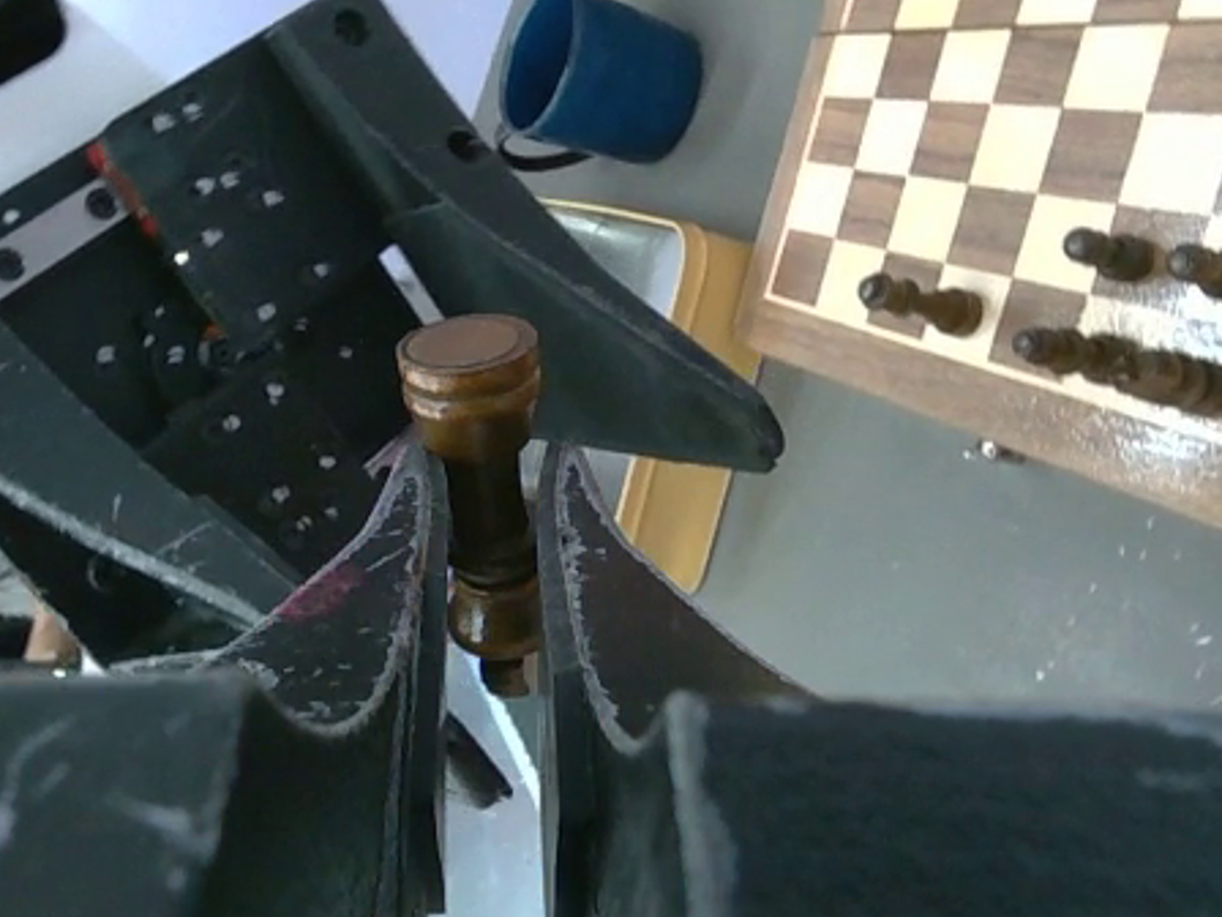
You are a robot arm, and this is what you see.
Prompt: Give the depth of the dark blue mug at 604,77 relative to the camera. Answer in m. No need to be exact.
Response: About 0.57 m from the camera.

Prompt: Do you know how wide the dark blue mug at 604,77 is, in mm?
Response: Around 117 mm, I'd say.

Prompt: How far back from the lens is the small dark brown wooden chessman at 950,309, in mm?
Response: 373 mm.

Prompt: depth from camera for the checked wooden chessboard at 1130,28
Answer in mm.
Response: 344 mm from the camera.

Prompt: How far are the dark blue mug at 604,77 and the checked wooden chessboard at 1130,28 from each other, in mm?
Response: Roughly 277 mm in a straight line.

